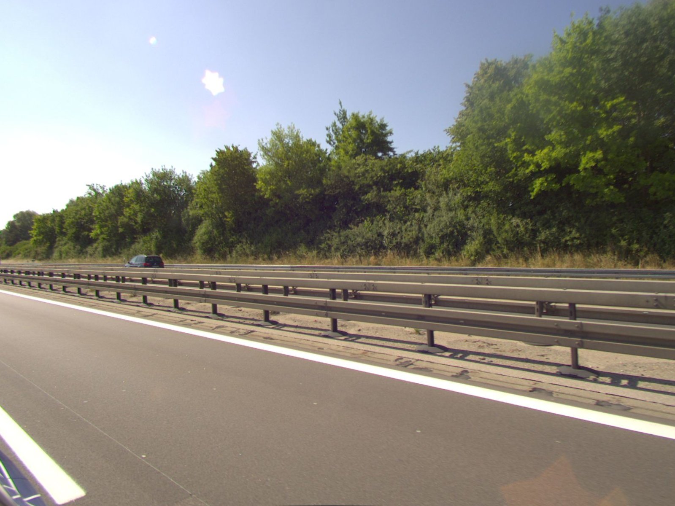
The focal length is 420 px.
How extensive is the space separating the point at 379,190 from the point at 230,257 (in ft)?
56.5

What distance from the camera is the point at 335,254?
3139cm

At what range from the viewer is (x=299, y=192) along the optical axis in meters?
33.3

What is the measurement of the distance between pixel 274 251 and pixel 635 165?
25.9 meters

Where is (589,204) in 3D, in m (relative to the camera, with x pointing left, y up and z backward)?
(-12.95, 2.44, -21.79)

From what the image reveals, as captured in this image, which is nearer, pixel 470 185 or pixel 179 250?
pixel 470 185

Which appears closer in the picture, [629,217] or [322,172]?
[629,217]

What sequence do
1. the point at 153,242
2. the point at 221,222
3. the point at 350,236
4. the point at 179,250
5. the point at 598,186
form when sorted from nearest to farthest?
1. the point at 598,186
2. the point at 350,236
3. the point at 221,222
4. the point at 179,250
5. the point at 153,242

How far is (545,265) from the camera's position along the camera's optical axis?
20992 millimetres

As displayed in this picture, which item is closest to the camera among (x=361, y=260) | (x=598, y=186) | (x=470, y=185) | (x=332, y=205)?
(x=598, y=186)

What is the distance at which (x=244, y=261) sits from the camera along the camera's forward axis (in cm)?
3866

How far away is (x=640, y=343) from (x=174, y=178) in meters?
57.2

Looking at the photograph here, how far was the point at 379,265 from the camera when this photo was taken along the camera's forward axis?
28.1 metres

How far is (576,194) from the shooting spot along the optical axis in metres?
23.8

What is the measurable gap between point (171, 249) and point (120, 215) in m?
18.0

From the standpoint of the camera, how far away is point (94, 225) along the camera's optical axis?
7096cm

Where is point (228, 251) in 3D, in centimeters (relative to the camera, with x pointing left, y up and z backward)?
(1074, 17, -4141)

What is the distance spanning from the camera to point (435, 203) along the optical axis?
93.6ft

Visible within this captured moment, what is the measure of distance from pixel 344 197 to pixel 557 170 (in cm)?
1527

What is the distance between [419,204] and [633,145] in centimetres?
1238

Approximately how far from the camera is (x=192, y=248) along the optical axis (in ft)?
153

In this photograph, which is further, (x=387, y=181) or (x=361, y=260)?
(x=387, y=181)

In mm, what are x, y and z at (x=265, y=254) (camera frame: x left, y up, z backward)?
(6378, -124, -36996)
